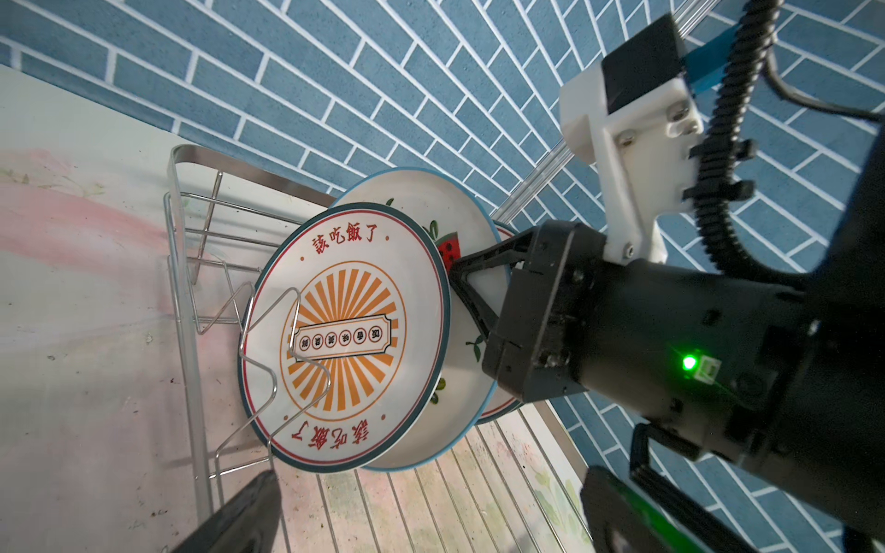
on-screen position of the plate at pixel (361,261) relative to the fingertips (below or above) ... above
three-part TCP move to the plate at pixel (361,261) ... 5.2 cm left / 0.4 cm up / 17.1 cm forward
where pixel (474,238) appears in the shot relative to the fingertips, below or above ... above
